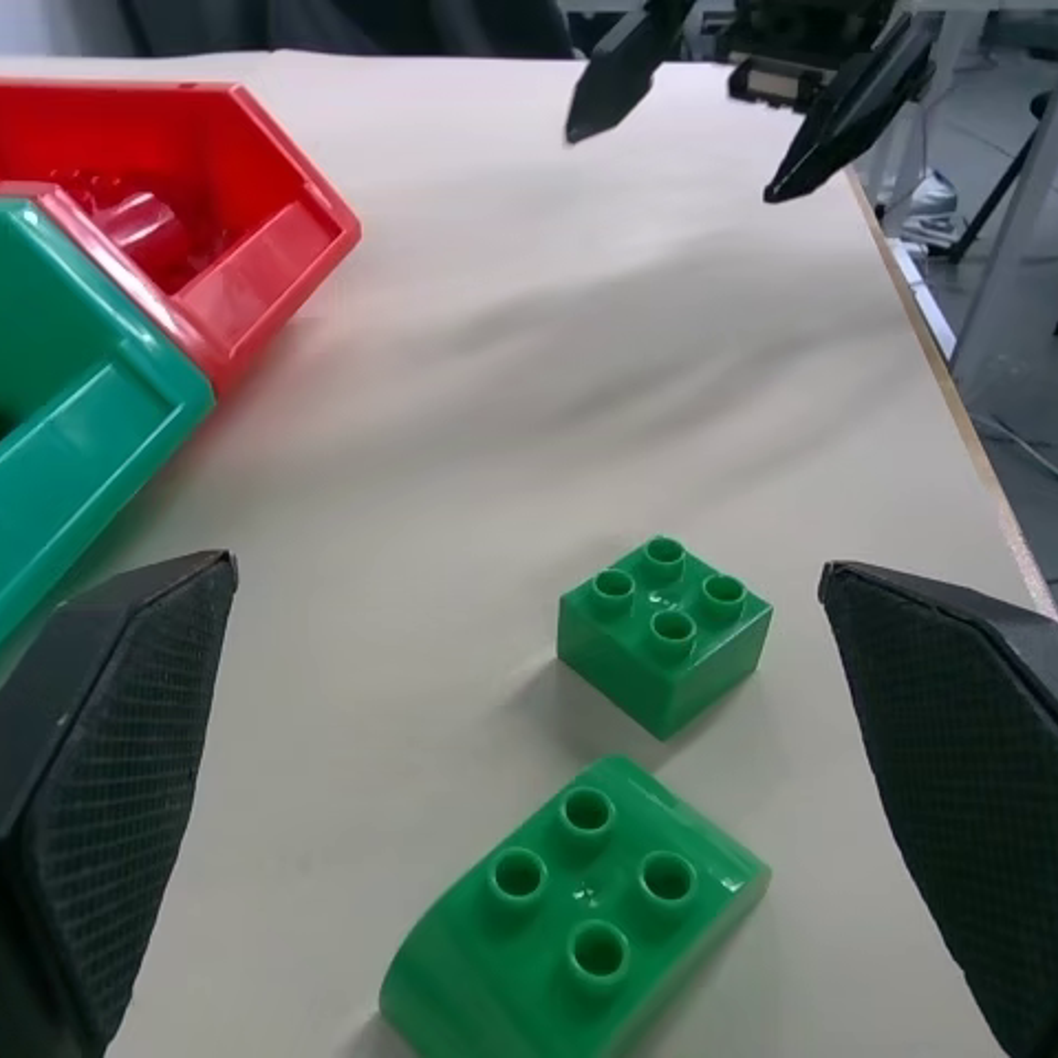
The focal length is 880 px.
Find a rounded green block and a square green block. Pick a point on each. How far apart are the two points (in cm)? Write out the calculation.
Rounded green block: at (578, 902), depth ≈ 13.1 cm
Square green block: at (666, 638), depth ≈ 17.9 cm
Difference in the image plane ≈ 4.2 cm
Depth difference = 17.9 - 13.1 = 4.8 cm
Total distance = √(difference in the image plane² + depth difference²) = √(4.2² + 4.8²) = 6.4 cm
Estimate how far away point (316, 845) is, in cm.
16.0
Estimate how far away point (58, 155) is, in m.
0.336
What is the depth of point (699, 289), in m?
0.336
